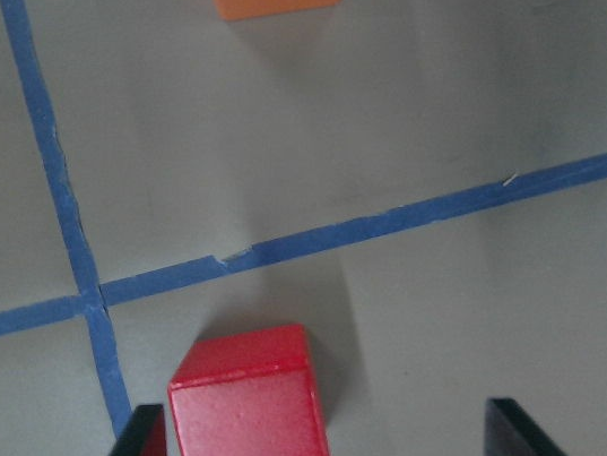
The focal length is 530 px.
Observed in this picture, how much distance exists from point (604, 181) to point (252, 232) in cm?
14.6

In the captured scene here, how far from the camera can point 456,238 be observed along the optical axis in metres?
0.220

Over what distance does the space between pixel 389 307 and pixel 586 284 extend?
0.082m

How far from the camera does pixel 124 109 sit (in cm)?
21.2

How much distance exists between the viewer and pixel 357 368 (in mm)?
223

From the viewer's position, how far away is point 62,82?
0.211 metres

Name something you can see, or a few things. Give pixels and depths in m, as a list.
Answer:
- red block (245, 411): 0.172 m

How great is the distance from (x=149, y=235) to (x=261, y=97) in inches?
2.89

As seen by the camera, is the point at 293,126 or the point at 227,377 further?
the point at 293,126

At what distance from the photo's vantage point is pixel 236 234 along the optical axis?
21.8 cm

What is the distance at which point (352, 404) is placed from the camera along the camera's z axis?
224 mm

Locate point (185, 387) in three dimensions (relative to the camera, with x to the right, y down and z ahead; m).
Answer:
(-0.039, 0.052, 0.172)

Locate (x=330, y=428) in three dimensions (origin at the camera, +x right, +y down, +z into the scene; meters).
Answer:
(0.011, 0.085, 0.225)

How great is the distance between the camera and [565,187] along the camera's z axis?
22.0 cm

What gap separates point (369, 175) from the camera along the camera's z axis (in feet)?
0.713

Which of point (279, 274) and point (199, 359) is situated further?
point (279, 274)

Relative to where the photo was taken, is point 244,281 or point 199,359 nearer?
point 199,359

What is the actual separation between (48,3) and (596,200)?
23.8 centimetres
